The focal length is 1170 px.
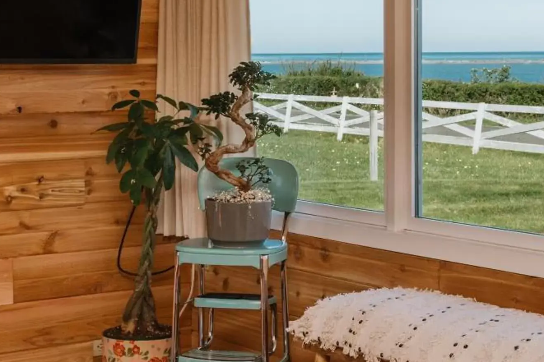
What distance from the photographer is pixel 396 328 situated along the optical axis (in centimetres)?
340

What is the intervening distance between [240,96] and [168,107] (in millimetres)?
657

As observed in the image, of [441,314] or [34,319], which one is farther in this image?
[34,319]

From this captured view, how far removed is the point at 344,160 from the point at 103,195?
3.57ft

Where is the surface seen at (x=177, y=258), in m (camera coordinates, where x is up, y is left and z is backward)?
(-0.28, 0.34, -4.28)

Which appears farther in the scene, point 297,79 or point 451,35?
point 297,79

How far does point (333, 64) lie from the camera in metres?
4.43

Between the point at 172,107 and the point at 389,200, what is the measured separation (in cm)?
116

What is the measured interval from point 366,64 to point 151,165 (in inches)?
34.0

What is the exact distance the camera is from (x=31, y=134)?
15.5 ft

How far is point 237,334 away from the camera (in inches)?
191

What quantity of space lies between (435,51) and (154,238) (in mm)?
1430

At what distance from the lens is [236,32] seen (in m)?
4.57

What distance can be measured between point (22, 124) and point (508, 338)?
2.36 metres

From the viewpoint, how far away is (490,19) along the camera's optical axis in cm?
376

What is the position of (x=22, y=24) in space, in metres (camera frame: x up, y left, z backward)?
(0.59, 0.94, -4.43)

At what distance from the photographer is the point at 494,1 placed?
374 centimetres

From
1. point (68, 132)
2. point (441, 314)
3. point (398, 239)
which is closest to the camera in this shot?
point (441, 314)

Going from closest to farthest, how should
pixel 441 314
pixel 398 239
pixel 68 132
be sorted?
pixel 441 314
pixel 398 239
pixel 68 132

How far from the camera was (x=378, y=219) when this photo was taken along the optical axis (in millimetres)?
4221

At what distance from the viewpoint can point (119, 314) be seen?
16.3 ft

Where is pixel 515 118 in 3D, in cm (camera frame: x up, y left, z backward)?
(20, -78, -371)

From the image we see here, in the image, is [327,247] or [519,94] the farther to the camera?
[327,247]
